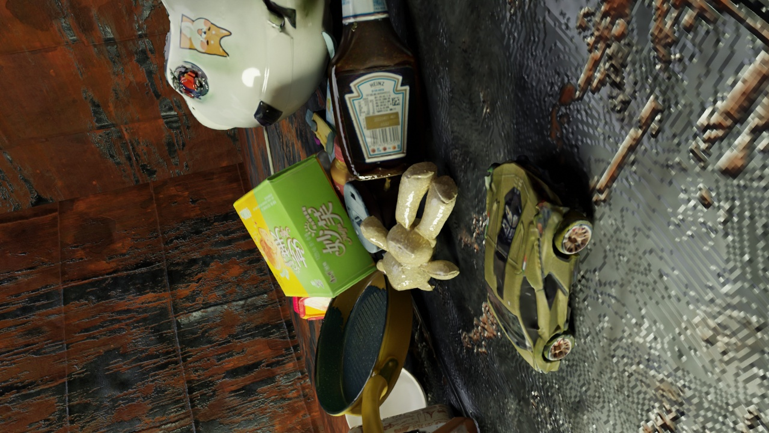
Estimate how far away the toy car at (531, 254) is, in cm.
35.4
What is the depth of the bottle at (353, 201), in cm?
67.7
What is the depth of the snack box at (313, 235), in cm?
71.8
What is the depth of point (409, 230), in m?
0.489
